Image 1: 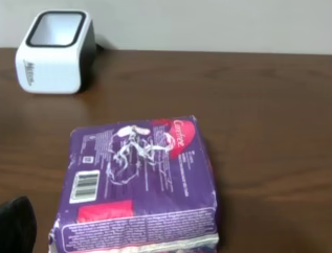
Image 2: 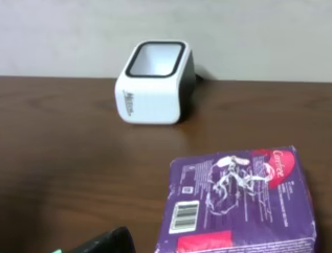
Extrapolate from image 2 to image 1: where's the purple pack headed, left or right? left
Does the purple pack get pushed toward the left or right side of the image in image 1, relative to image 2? left
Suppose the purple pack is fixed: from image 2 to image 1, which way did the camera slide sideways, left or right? right
